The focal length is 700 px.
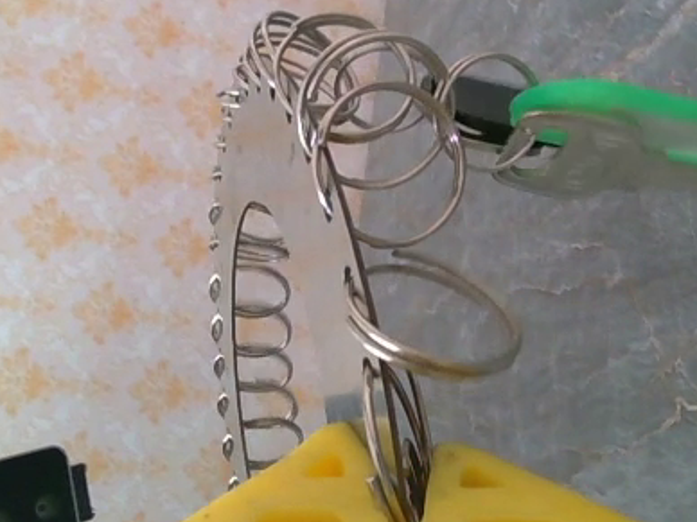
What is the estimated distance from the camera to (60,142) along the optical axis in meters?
0.685

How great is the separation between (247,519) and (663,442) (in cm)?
24.5

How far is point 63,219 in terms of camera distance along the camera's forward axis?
2.249 feet

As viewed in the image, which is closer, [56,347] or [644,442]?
[644,442]

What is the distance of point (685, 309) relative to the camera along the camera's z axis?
26.8 centimetres

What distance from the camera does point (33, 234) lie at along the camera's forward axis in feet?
2.223

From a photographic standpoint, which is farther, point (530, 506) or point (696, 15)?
point (696, 15)

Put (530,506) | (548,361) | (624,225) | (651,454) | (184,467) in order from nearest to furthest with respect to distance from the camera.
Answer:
(530,506) → (651,454) → (624,225) → (548,361) → (184,467)

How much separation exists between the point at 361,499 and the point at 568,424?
0.283 meters

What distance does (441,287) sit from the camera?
0.493 m

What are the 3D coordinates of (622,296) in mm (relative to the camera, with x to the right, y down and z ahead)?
(122, 16, 305)

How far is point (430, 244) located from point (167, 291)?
12.14 inches

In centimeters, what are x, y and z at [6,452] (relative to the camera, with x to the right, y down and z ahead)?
(-30.3, 17.0, 66.8)

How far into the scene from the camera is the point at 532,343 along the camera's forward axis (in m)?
0.371

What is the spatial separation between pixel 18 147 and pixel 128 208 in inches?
4.36

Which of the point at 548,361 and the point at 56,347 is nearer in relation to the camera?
the point at 548,361

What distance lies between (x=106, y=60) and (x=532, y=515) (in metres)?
0.713

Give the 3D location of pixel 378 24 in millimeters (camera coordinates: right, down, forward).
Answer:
(34, -270, 784)

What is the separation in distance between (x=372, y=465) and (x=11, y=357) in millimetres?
665

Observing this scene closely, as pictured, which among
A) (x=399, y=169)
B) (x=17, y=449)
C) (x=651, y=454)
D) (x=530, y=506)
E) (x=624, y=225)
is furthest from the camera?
(x=17, y=449)

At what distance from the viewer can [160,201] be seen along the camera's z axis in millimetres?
712

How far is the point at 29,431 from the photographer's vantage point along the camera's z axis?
0.674m

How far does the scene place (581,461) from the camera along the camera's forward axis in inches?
12.64
